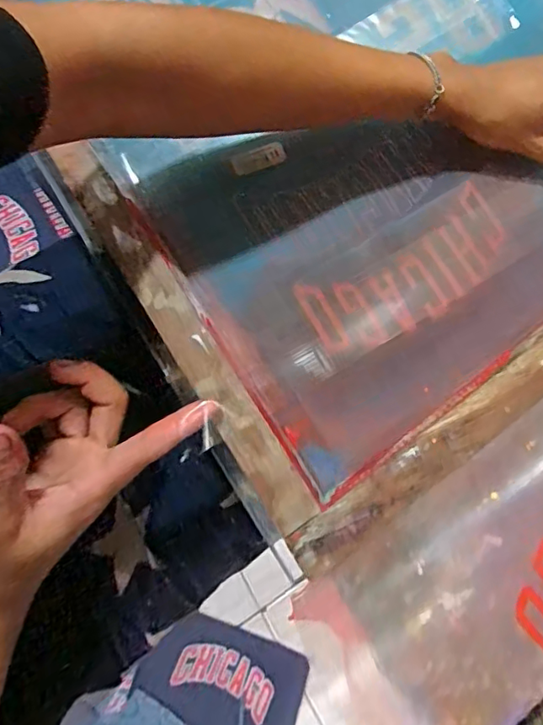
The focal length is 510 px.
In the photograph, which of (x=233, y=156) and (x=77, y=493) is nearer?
(x=77, y=493)

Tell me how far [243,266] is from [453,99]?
191 mm

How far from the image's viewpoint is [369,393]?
0.379 m

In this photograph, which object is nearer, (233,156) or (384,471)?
(384,471)

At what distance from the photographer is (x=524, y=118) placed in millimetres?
306

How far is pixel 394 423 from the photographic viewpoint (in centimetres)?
37.6

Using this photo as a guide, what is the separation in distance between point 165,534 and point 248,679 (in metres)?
0.787

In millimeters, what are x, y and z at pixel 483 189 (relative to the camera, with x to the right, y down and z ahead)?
(163, -133, 355)

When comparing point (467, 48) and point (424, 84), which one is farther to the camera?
point (467, 48)

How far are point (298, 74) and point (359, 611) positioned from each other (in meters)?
0.349

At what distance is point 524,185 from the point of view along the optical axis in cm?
35.4

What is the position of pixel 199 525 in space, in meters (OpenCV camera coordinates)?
(-0.048, 0.110, 0.455)

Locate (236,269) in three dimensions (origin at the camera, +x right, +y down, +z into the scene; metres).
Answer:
(-0.024, -0.074, 0.378)

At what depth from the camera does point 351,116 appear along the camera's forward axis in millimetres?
307

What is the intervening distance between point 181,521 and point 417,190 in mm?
311

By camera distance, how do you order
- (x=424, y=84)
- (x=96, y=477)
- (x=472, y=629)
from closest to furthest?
1. (x=424, y=84)
2. (x=96, y=477)
3. (x=472, y=629)

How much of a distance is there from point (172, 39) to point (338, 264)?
193mm

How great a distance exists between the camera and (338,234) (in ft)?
1.225

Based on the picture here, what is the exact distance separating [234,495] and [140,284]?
189mm

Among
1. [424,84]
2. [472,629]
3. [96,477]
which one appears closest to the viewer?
[424,84]

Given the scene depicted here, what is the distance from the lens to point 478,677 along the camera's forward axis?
385 millimetres

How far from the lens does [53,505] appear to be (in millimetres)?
342

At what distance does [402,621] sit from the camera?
38.7 centimetres
